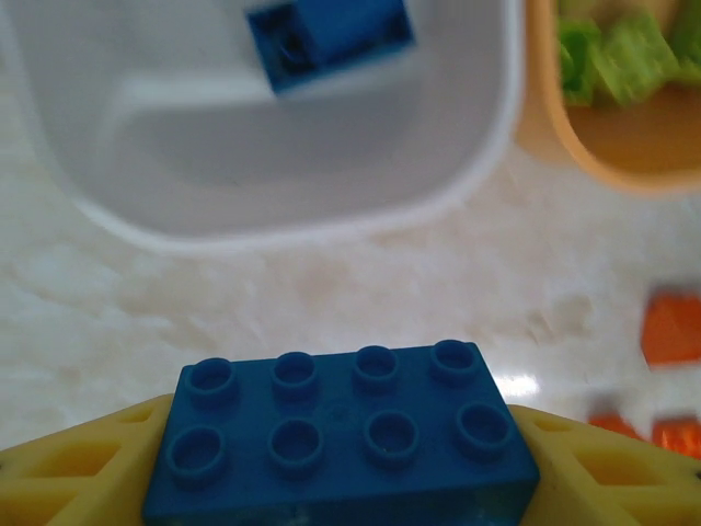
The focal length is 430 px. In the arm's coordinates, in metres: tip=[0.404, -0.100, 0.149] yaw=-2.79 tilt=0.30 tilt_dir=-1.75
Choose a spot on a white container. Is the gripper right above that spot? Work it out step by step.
White container: at (481, 164)
Where the gripper would land: (346, 424)
Gap right in the image ≈ 0.058 m
Gap up in the image ≈ 0.059 m
Image right, in the arm's axes = (cos(yaw), sin(yaw)) = (cos(-2.79), sin(-2.79)) = (-0.939, -0.344)
Image up, in the arm's axes = (-sin(yaw), cos(yaw)) = (0.344, -0.939)
Move = gap right * image right + gap up * image up = 0.058 * (-0.939, -0.344) + 0.059 * (0.344, -0.939) = (-0.034, -0.075) m
Target = tip + move = (0.404, -0.100) + (-0.034, -0.075) = (0.370, -0.175) m
Distance to move = sqrt((-0.034)^2 + (-0.075)^2) = 0.082 m
Lined up (within 0.02 m)? 0.082 >= 0.02, so no
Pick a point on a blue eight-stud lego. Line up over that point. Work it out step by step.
Blue eight-stud lego: at (351, 433)
Where the gripper would land: (346, 424)
Gap right in the image ≈ -0.002 m
Gap up in the image ≈ 0.007 m, after correcting for the viewing angle (in raw pixels, the point is below the landing spot)
Image right, in the arm's axes = (cos(yaw), sin(yaw)) = (cos(-2.79), sin(-2.79)) = (-0.939, -0.344)
Image up, in the arm's axes = (-sin(yaw), cos(yaw)) = (0.344, -0.939)
Move = gap right * image right + gap up * image up = -0.002 * (-0.939, -0.344) + 0.007 * (0.344, -0.939) = (0.004, -0.006) m
Target = tip + move = (0.404, -0.100) + (0.004, -0.006) = (0.408, -0.106) m
Distance to move = sqrt(0.004^2 + (-0.006)^2) = 0.007 m
Already lined up (within 0.02 m)? 0.007 < 0.02, so yes
